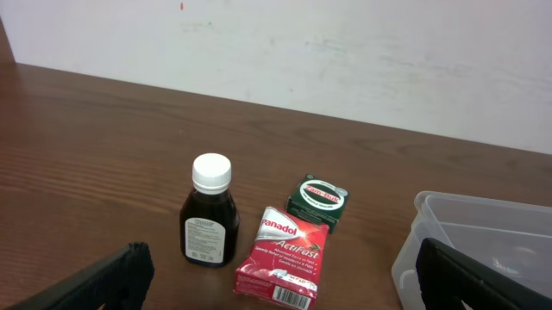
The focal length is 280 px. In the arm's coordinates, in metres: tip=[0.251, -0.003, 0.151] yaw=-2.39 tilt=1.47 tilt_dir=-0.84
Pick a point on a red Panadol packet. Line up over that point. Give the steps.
Red Panadol packet: at (279, 271)
Going straight down, the gripper lands: below the picture
Offset right in the picture ≈ 0.025 m
Offset up in the picture ≈ 0.086 m
Picture right, in the arm's axes = (cos(yaw), sin(yaw)) = (cos(-2.39), sin(-2.39)) = (-0.731, -0.683)
Picture up, in the arm's axes = (-sin(yaw), cos(yaw)) = (0.683, -0.731)
Move = offset right × picture right + offset up × picture up = 0.025 × (-0.731, -0.683) + 0.086 × (0.683, -0.731) = (0.040, -0.080) m
Target = tip + move = (0.251, -0.003) + (0.040, -0.080) = (0.291, -0.083) m
Length of the move = √(0.040² + (-0.080)²) = 0.089 m
Already lined up (within 0.02 m)? 0.089 ≥ 0.02, so no
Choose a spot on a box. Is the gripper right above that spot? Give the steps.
Box: at (316, 201)
Going straight down, the gripper lands: below the picture
Offset right in the picture ≈ 0.072 m
Offset up in the picture ≈ 0.189 m
Picture right, in the arm's axes = (cos(yaw), sin(yaw)) = (cos(-2.39), sin(-2.39)) = (-0.731, -0.683)
Picture up, in the arm's axes = (-sin(yaw), cos(yaw)) = (0.683, -0.731)
Move = offset right × picture right + offset up × picture up = 0.072 × (-0.731, -0.683) + 0.189 × (0.683, -0.731) = (0.076, -0.187) m
Target = tip + move = (0.251, -0.003) + (0.076, -0.187) = (0.327, -0.190) m
Length of the move = √(0.076² + (-0.187)²) = 0.202 m
Lined up (within 0.02 m)? 0.202 ≥ 0.02, so no
